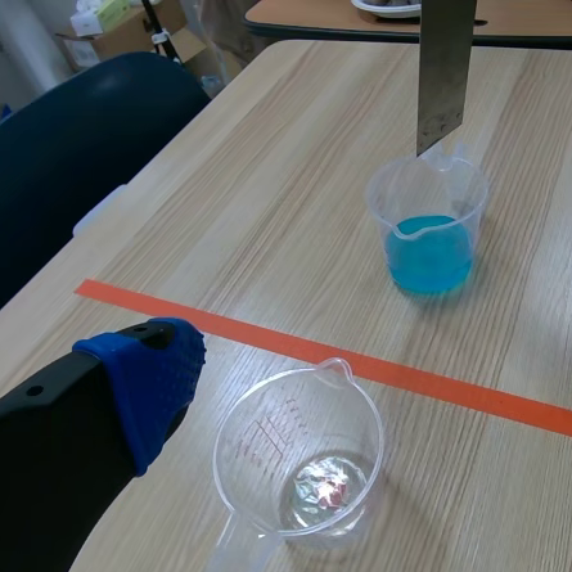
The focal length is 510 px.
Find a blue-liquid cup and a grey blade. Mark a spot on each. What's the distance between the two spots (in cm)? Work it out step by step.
Blue-liquid cup: pixel (427, 199), depth ~ 45.2 cm
Grey blade: pixel (438, 99), depth ~ 30.5 cm
Difference across the image ~ 2.9 cm
Depth difference = 45.2 - 30.5 = 14.7 cm
Distance = sqrt(difference across the image**2 + depth difference**2) = sqrt(2.9**2 + 14.7**2) = 15.0 cm
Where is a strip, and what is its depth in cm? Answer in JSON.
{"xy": [537, 414], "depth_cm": 35.2}
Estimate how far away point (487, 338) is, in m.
0.40
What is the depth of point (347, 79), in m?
0.69
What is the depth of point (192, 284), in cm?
48.6
